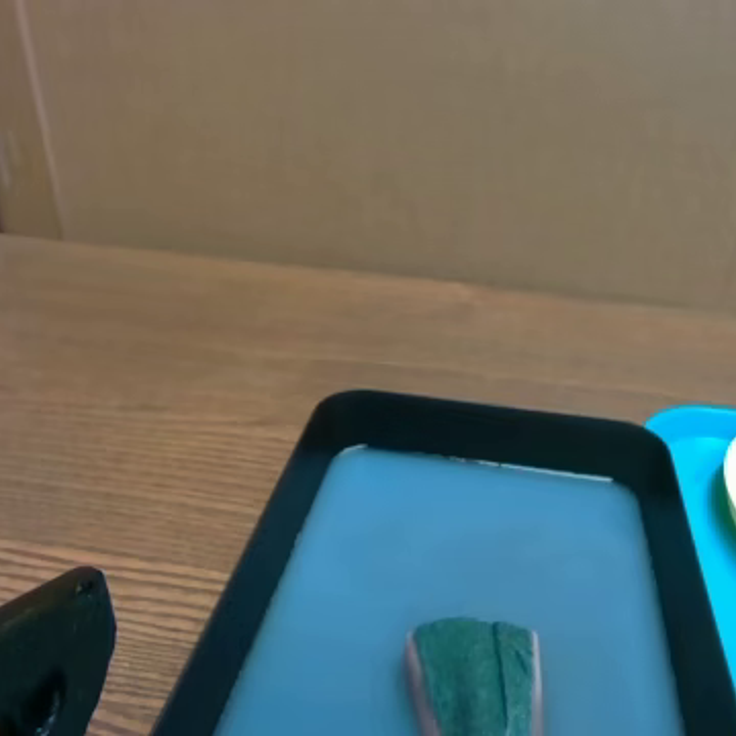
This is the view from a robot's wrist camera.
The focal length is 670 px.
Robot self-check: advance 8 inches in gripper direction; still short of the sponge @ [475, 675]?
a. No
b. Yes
a. No
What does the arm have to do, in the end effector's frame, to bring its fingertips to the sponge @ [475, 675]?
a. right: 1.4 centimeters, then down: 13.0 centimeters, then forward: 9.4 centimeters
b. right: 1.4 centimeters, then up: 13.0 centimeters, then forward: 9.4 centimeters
a. right: 1.4 centimeters, then down: 13.0 centimeters, then forward: 9.4 centimeters
